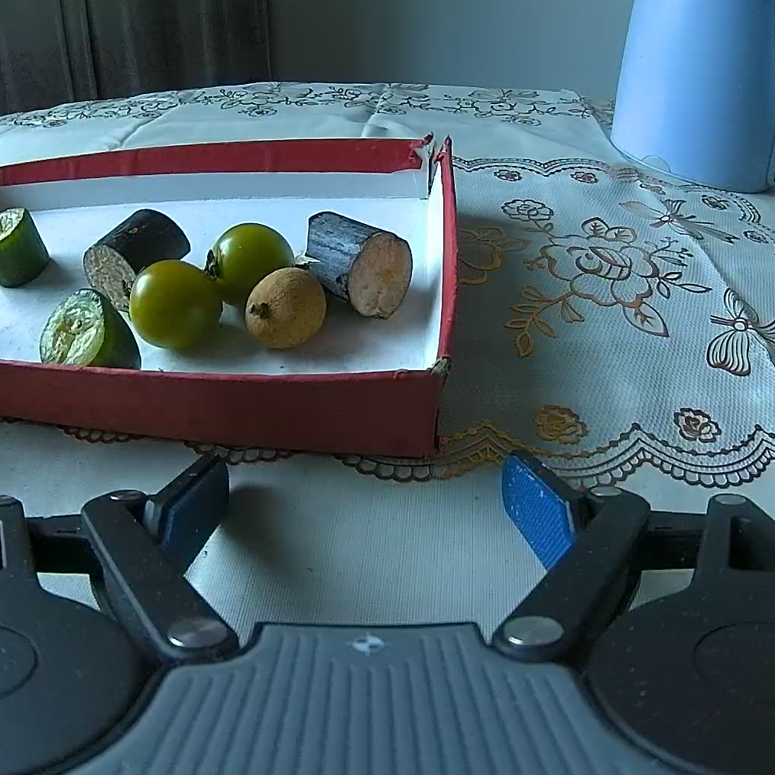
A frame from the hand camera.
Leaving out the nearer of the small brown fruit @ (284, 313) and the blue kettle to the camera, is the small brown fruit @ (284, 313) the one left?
no
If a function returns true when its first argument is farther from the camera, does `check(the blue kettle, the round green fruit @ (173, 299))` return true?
yes
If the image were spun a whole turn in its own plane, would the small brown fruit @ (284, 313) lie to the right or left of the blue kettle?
left
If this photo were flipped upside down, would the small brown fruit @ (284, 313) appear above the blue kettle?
yes
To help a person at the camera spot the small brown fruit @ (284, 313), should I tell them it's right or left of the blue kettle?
left
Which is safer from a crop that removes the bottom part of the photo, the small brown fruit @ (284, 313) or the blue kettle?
the blue kettle
